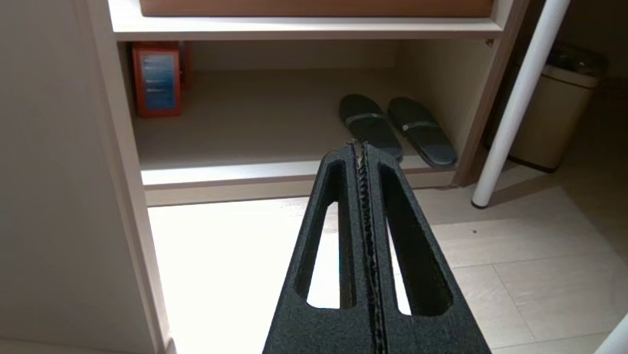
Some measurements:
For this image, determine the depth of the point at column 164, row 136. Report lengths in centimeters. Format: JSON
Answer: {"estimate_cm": 124.7}
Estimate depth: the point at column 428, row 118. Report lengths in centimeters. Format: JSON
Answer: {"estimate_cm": 132.9}
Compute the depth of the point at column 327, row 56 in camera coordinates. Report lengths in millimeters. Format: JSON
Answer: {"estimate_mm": 1506}
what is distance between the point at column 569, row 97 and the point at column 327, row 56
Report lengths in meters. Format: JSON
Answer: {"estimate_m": 0.669}
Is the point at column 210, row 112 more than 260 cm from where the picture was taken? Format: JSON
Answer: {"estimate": false}
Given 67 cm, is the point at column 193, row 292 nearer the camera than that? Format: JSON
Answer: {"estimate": false}
